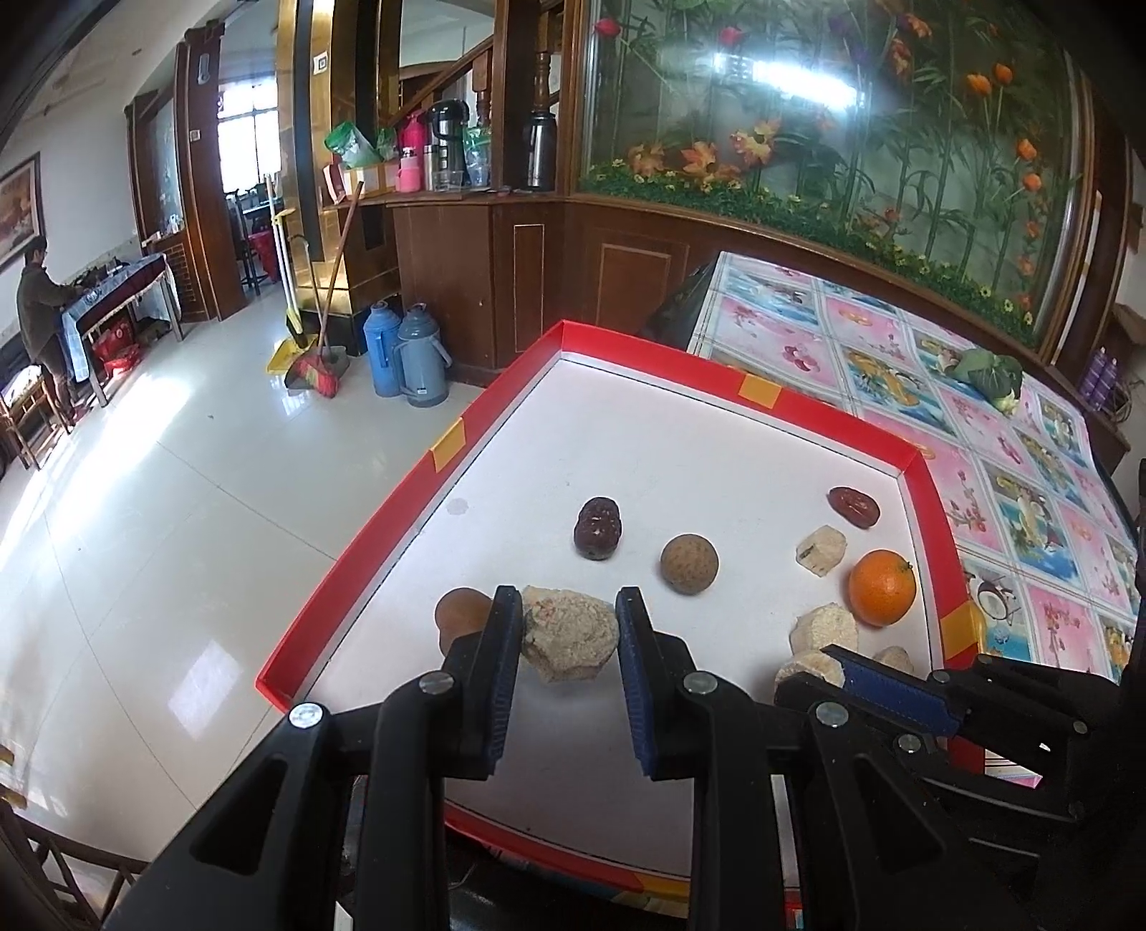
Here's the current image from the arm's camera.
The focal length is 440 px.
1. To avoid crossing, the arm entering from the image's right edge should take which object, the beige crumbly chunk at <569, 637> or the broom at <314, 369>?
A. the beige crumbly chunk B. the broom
A.
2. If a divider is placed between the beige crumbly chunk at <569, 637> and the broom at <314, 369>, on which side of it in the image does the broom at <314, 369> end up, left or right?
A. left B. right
A.
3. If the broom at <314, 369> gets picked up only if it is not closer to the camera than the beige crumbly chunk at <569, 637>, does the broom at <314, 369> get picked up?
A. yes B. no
A.
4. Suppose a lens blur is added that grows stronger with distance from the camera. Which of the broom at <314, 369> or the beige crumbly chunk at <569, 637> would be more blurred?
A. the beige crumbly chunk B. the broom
B.
